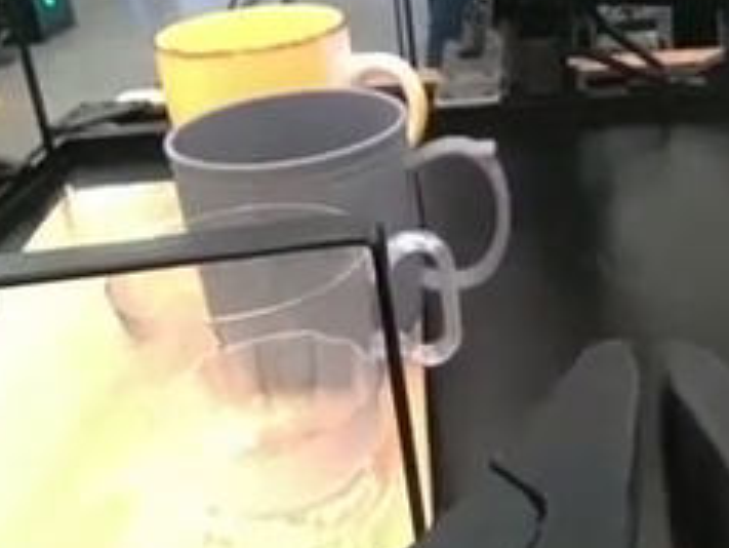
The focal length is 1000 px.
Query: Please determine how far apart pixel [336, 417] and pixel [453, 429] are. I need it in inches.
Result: That's roughly 4.0 in.
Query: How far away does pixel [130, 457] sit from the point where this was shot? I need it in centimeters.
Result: Estimated at 36.2 cm.
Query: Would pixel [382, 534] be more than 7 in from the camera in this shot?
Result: Yep
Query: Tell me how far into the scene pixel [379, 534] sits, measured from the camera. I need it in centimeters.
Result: About 30.0 cm.
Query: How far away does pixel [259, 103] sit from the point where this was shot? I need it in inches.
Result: 16.4 in from the camera.
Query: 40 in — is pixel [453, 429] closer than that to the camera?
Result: Yep
